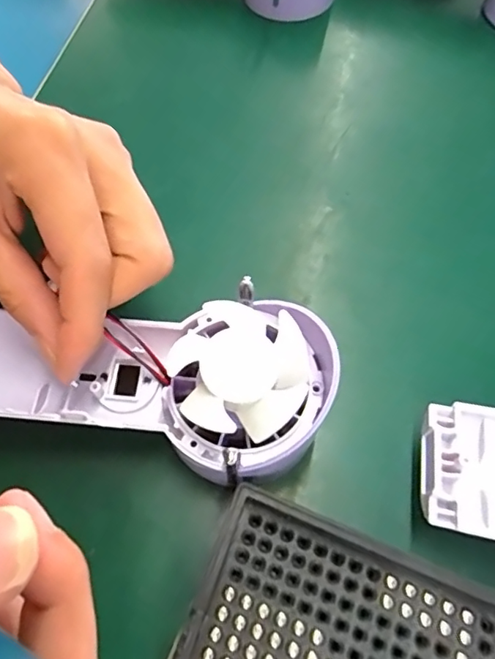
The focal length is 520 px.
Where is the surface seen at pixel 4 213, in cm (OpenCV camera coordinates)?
(-9.0, -4.3, 18.0)

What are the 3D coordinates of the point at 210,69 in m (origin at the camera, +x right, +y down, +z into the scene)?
(-0.028, -0.188, 0.357)

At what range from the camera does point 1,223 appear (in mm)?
184

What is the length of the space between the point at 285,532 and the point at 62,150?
150 mm

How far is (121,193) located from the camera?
18.1 cm

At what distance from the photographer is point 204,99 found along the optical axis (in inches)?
14.60

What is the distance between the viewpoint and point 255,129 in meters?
0.374

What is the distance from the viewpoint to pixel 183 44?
1.166 ft

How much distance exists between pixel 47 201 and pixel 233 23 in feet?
0.840

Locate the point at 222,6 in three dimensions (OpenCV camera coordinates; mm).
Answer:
(-19, -229, 347)

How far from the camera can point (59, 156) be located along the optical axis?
0.159 metres

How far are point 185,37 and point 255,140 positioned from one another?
0.290 feet

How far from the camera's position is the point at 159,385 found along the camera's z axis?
0.206 m

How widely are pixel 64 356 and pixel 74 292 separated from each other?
2.5 centimetres

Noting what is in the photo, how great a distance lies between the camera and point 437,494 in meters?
0.189

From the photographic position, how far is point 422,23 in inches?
13.82
